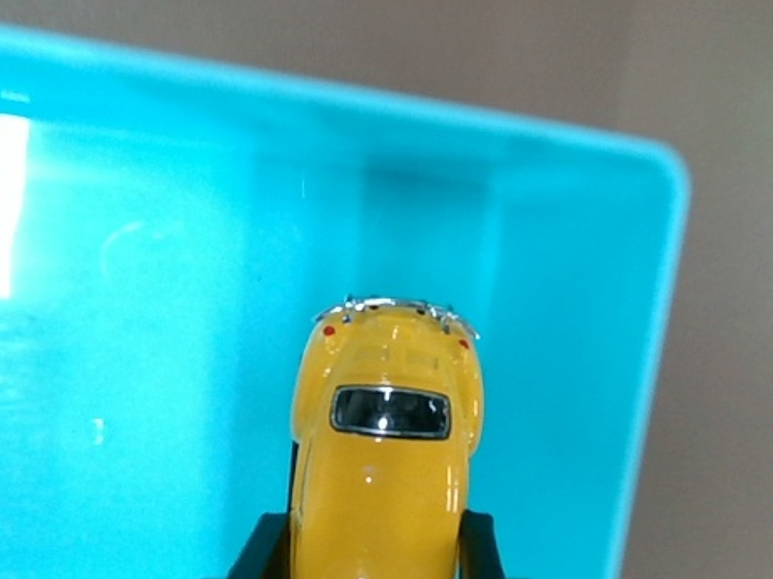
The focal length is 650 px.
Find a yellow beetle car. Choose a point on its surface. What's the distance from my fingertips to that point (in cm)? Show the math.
Where the fingertips would meet: pixel (373, 550), depth ≈ 16.4 cm
Yellow beetle car: pixel (388, 397), depth ≈ 14.3 cm
Ahead = object depth − fingertip depth = 14.3 − 16.4 = -2.1 cm
Right of the fingertips ≈ 0.5 cm
Down from the fingertips ≈ -4.2 cm
Distance = √(ahead² + right² + down²) = √((-2.1)² + 0.5² + (-4.2)²) = 4.7 cm
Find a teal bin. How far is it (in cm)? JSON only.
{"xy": [117, 231], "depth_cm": 22.5}
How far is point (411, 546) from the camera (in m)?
0.14
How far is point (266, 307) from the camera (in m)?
0.24
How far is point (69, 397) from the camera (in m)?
0.23
